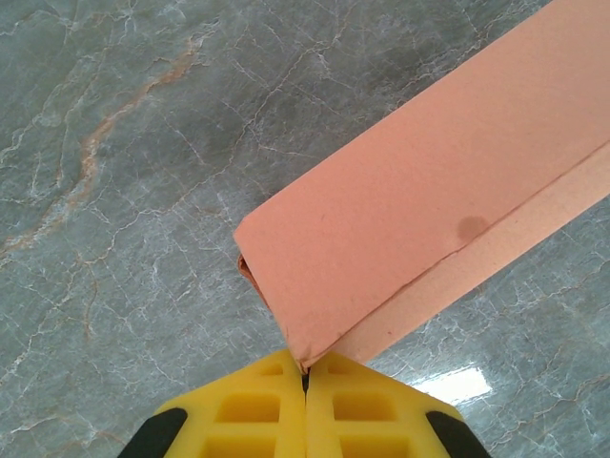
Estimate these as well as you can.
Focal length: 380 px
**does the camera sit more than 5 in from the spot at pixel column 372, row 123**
yep

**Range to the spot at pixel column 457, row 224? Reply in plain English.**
The camera is separated from the spot at pixel column 457, row 224 by 3.2 in.

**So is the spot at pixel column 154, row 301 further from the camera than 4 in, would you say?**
yep

